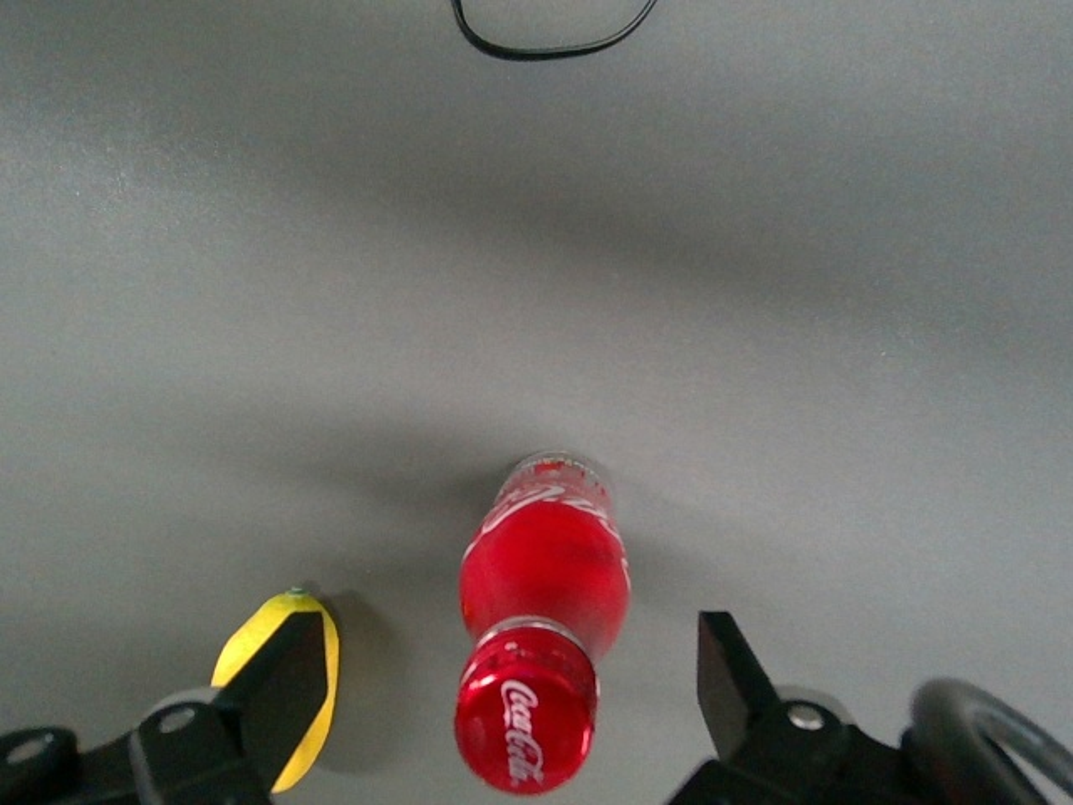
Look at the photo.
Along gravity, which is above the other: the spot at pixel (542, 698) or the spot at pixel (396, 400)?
spot at pixel (542, 698)
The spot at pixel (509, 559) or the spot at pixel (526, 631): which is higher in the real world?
spot at pixel (526, 631)
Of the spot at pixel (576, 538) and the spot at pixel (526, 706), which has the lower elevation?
spot at pixel (576, 538)
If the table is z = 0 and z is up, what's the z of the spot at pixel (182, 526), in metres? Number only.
0.000
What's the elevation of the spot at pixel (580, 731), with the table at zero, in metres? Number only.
0.189
